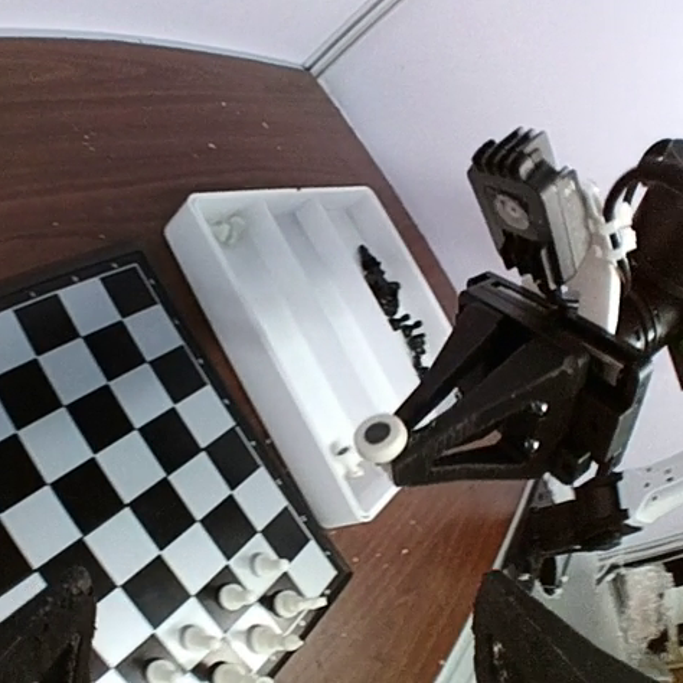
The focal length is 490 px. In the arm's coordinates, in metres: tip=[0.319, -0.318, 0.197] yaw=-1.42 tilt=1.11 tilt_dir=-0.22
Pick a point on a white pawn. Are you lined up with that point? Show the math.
White pawn: at (288, 604)
Going straight down, the gripper lands at: (90, 600)
Gap right in the picture ~ 0.123 m
Gap up in the picture ~ 0.008 m
Picture right, in the arm's axes = (cos(yaw), sin(yaw)) = (cos(-1.42), sin(-1.42)) = (0.150, -0.989)
Picture up, in the arm's axes = (-sin(yaw), cos(yaw)) = (0.989, 0.150)
Move = gap right * picture right + gap up * picture up = 0.123 * (0.150, -0.989) + 0.008 * (0.989, 0.150) = (0.026, -0.120) m
Target = tip + move = (0.319, -0.318) + (0.026, -0.120) = (0.345, -0.438) m
Distance to move = sqrt(0.026**2 + (-0.120)**2) = 0.123 m
Lined up (within 0.02 m)? 0.123 >= 0.02, so no
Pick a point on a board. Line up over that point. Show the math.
Board: at (42, 431)
Going straight down, the gripper lands at: (90, 600)
Gap right in the picture ~ -0.039 m
Gap up in the picture ~ 0.083 m
Picture right, in the arm's axes = (cos(yaw), sin(yaw)) = (cos(-1.42), sin(-1.42)) = (0.150, -0.989)
Picture up, in the arm's axes = (-sin(yaw), cos(yaw)) = (0.989, 0.150)
Move = gap right * picture right + gap up * picture up = -0.039 * (0.150, -0.989) + 0.083 * (0.989, 0.150) = (0.076, 0.051) m
Target = tip + move = (0.319, -0.318) + (0.076, 0.051) = (0.395, -0.267) m
Distance to move = sqrt(0.076**2 + 0.051**2) = 0.092 m
Lined up already (within 0.02 m)? 0.092 >= 0.02, so no
